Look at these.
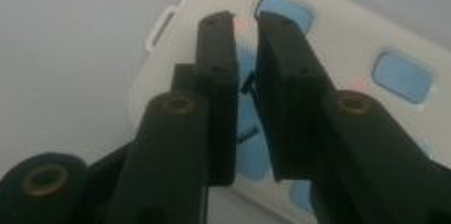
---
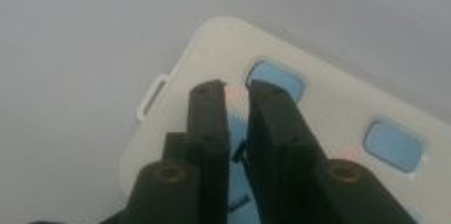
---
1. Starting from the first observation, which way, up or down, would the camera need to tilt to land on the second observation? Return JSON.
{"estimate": "up"}
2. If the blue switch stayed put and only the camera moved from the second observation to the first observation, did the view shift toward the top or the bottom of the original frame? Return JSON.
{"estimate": "the bottom"}
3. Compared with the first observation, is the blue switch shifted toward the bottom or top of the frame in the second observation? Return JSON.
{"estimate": "bottom"}
